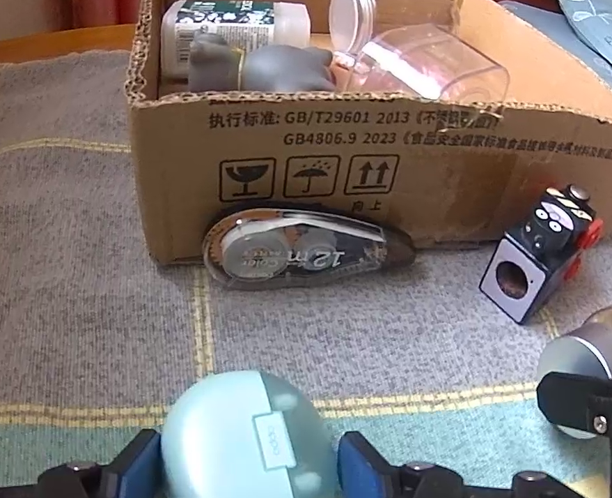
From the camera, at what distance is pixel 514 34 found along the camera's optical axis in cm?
33.1

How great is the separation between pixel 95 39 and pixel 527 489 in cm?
42.4

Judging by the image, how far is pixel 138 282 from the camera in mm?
199

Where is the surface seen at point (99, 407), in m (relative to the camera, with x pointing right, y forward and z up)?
(-0.070, 0.160, -0.053)

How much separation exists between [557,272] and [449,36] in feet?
0.368

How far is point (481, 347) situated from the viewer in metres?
0.203

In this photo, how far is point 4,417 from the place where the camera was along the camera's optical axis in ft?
0.488

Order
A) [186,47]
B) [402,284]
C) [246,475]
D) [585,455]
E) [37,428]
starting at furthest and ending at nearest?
[186,47] > [402,284] > [585,455] > [37,428] > [246,475]

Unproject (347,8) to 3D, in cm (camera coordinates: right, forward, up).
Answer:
(3.2, 34.1, 17.1)

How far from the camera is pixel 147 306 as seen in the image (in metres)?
0.192

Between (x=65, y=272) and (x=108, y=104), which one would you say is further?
(x=108, y=104)

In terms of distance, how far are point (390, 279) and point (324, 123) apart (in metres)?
0.080

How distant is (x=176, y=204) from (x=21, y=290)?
0.074 metres

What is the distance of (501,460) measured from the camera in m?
0.166

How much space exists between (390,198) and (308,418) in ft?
0.340

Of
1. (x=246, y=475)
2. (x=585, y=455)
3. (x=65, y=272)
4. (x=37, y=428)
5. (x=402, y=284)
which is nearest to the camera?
(x=246, y=475)

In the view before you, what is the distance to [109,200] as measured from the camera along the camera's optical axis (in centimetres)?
22.9

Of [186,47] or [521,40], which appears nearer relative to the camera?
[186,47]

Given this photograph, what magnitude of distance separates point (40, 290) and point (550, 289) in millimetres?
215

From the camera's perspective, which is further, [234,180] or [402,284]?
[402,284]

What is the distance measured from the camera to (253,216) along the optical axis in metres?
0.188

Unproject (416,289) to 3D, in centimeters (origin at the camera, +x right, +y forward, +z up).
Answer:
(4.8, 22.2, -1.7)

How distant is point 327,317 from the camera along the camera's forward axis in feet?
0.659
